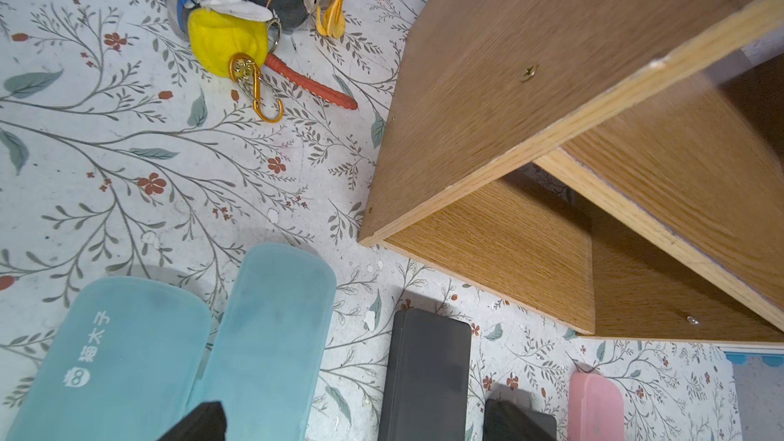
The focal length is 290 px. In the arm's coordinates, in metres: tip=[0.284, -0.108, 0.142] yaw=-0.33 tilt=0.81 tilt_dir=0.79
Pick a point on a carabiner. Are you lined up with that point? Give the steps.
Carabiner: at (243, 69)
Going straight down, the gripper lands at: (291, 369)
Offset right in the picture ≈ -0.049 m
Offset up in the picture ≈ 0.202 m
Picture right, in the arm's axes = (cos(yaw), sin(yaw)) = (cos(-0.33), sin(-0.33)) = (0.946, -0.324)
Picture up, in the arm's axes = (-sin(yaw), cos(yaw)) = (0.324, 0.946)
Move = offset right × picture right + offset up × picture up = -0.049 × (0.946, -0.324) + 0.202 × (0.324, 0.946) = (0.019, 0.207) m
New position = tip + move = (0.284, -0.108) + (0.019, 0.207) = (0.303, 0.099) m
Length of the move = √(0.019² + 0.207²) = 0.208 m
Lined up (within 0.02 m)? 0.208 ≥ 0.02, so no
